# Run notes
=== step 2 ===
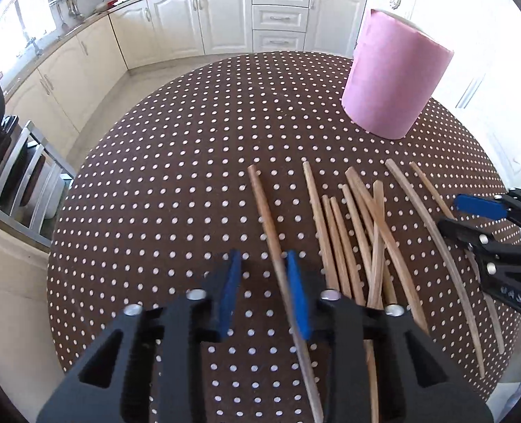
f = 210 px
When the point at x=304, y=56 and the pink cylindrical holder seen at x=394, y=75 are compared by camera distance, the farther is the point at x=304, y=56.
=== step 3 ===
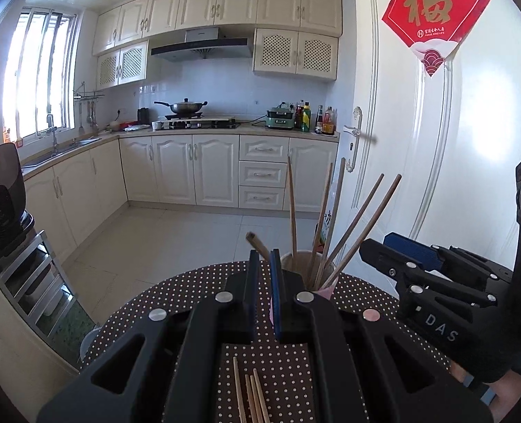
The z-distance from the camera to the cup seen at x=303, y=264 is 26.9cm.
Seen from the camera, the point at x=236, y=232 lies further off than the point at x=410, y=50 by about 131.6cm.
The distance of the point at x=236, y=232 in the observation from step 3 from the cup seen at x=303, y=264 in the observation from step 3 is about 138.8cm.
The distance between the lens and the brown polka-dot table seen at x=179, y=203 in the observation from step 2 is 13.4cm.
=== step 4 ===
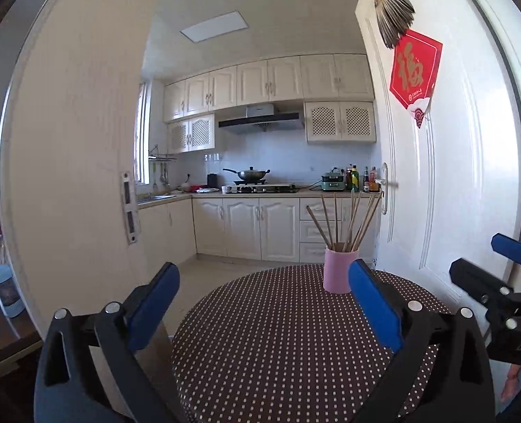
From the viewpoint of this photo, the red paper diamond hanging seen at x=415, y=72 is 44.8cm away.
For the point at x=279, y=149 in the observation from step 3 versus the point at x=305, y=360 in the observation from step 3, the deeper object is the point at x=279, y=149 in the observation from step 3.
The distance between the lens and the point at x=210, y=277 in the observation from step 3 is 36.5cm.
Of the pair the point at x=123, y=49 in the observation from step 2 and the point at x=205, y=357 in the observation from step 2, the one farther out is the point at x=123, y=49 in the observation from step 2.
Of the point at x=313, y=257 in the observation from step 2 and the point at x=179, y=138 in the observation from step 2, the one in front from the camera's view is the point at x=313, y=257 in the observation from step 2.
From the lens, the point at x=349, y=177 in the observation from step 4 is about 198.5cm away.
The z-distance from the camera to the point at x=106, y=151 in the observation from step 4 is 28.5cm.
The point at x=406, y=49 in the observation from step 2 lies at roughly 8.6cm from the camera.
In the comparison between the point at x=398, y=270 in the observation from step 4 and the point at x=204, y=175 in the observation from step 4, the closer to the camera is the point at x=398, y=270 in the observation from step 4.
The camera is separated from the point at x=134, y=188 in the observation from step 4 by 37.0cm.
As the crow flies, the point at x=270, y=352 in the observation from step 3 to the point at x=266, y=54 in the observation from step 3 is 192.5cm.
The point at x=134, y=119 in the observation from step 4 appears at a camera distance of 34.2cm.
